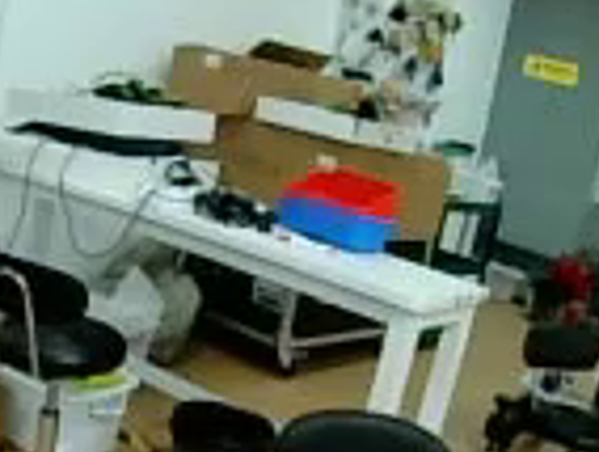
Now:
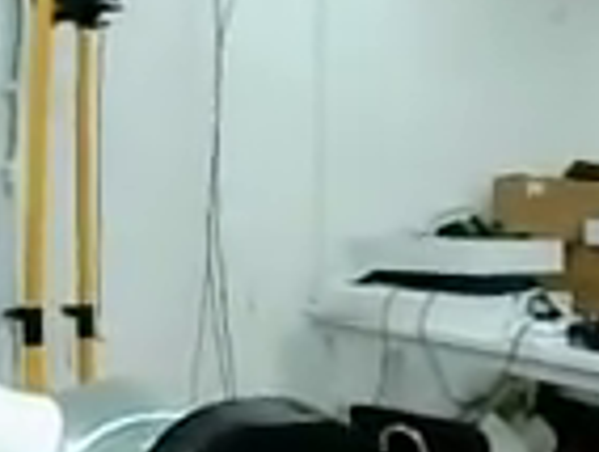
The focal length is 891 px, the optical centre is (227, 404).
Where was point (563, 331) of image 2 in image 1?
[190, 198]
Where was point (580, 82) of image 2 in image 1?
out of view
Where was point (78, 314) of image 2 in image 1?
out of view
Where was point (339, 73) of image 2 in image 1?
out of view
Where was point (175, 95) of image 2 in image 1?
out of view
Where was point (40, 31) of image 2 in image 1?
out of view
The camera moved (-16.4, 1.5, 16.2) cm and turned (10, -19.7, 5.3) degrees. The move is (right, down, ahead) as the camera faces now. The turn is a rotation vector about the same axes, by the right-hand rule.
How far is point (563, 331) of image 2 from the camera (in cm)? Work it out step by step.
Same point in image 1: (190, 198)
Lens distortion: too large to triangulate
Estimated depth ≈ 203.7 cm
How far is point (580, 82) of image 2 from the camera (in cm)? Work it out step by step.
Same point in image 1: out of view, so can't triangulate
Estimated depth ≈ 346.2 cm
